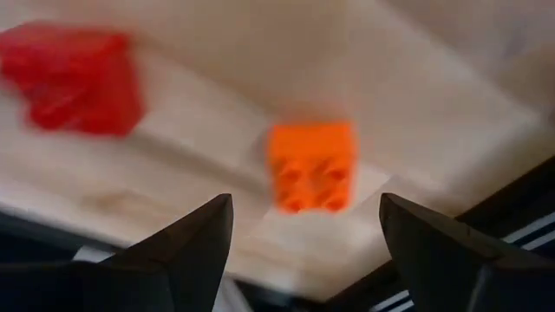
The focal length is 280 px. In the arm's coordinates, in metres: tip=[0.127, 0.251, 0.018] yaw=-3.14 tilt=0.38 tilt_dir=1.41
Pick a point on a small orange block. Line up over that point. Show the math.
Small orange block: at (311, 165)
Going straight down, the gripper lands at: (310, 187)
Error right in the picture ≈ 0.000 m
Error up in the picture ≈ 0.010 m
Picture right, in the arm's axes = (cos(yaw), sin(yaw)) = (cos(-3.14), sin(-3.14)) = (-1.000, -0.002)
Picture up, in the arm's axes = (-sin(yaw), cos(yaw)) = (0.002, -1.000)
Move = error right × picture right + error up × picture up = 0.000 × (-1.000, -0.002) + 0.010 × (0.002, -1.000) = (0.000, -0.010) m
New position = tip + move = (0.127, 0.251) + (0.000, -0.010) = (0.127, 0.241) m
Length of the move = √(0.000² + (-0.010)²) = 0.010 m
Lined up before the move (within 0.02 m)? 0.010 < 0.02, so yes
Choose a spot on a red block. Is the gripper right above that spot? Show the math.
Red block: at (74, 80)
Going straight down, the gripper lands at: (310, 187)
Error right in the picture ≈ -0.078 m
Error up in the picture ≈ 0.045 m
Picture right, in the arm's axes = (cos(yaw), sin(yaw)) = (cos(-3.14), sin(-3.14)) = (-1.000, -0.002)
Picture up, in the arm's axes = (-sin(yaw), cos(yaw)) = (0.002, -1.000)
Move = error right × picture right + error up × picture up = -0.078 × (-1.000, -0.002) + 0.045 × (0.002, -1.000) = (0.078, -0.045) m
New position = tip + move = (0.127, 0.251) + (0.078, -0.045) = (0.205, 0.206) m
Length of the move = √(0.078² + (-0.045)²) = 0.090 m
Lined up (within 0.02 m)? 0.090 ≥ 0.02, so no
